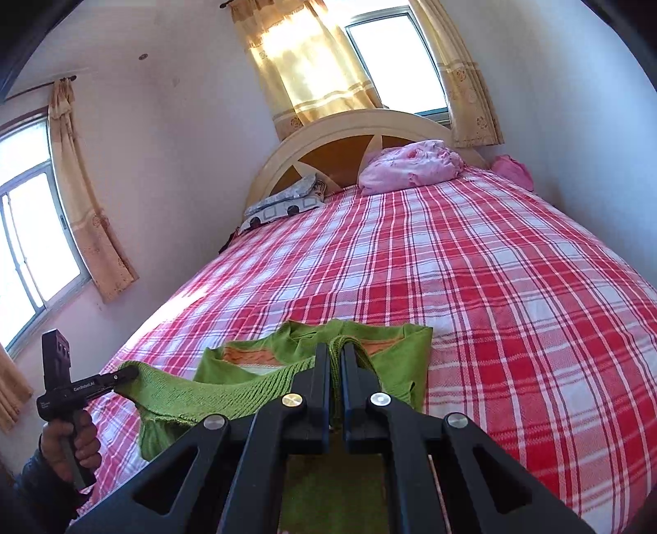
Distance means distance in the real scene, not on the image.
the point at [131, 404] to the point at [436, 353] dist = 0.648 m
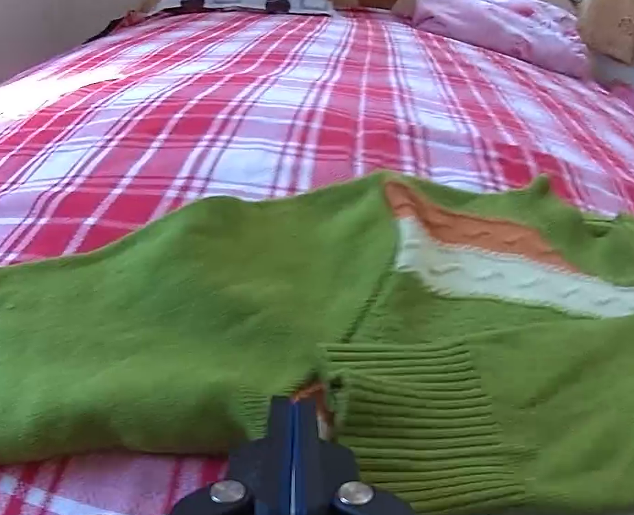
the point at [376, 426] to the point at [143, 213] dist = 0.189 m
